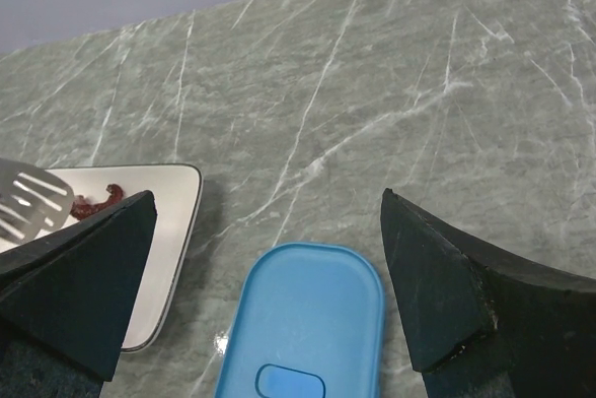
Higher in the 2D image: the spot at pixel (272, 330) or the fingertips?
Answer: the fingertips
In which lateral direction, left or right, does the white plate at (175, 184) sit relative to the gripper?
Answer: left
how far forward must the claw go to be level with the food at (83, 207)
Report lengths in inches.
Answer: 4.6 in
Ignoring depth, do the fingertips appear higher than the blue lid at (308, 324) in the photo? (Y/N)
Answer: Y
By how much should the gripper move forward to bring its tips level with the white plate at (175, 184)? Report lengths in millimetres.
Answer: 124 mm
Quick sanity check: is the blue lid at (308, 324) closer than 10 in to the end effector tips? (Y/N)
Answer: Y
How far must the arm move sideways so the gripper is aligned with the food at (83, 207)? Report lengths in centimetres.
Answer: 18.0 cm left
